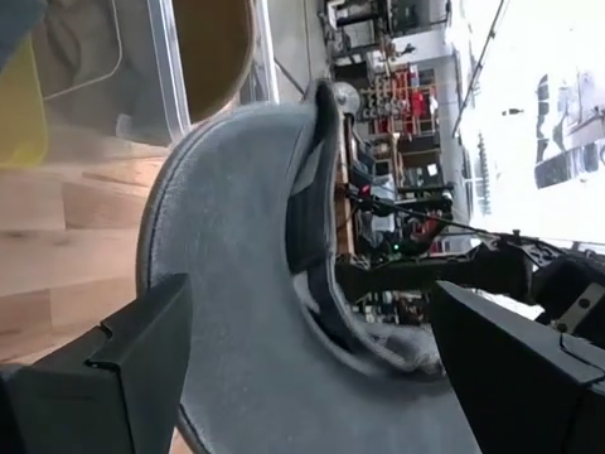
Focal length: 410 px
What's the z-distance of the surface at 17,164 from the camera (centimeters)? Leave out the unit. 22.5
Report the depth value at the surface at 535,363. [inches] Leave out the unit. 2.8
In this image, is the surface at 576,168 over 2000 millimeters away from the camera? Yep
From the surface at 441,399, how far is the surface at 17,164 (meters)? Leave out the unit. 0.248
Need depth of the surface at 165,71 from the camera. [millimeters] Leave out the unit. 222
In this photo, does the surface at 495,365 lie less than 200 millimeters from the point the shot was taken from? Yep
